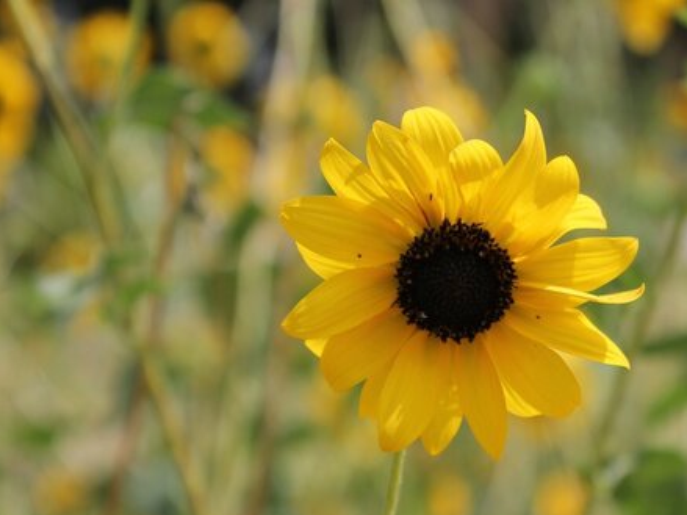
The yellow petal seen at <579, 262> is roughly 0.9 centimetres across.
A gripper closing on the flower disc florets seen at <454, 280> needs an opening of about 2.2 centimetres.
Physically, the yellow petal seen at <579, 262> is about 2.2 centimetres in length.
